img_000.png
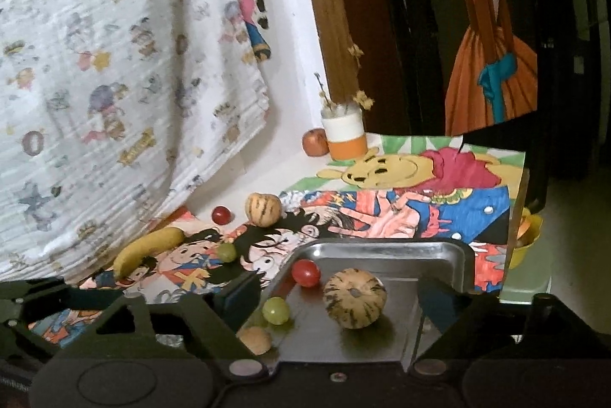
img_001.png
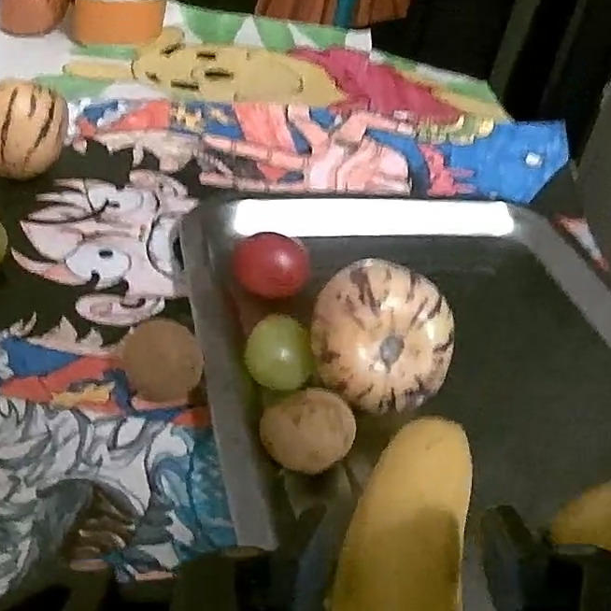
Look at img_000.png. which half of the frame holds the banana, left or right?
left
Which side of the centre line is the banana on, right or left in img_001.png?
right
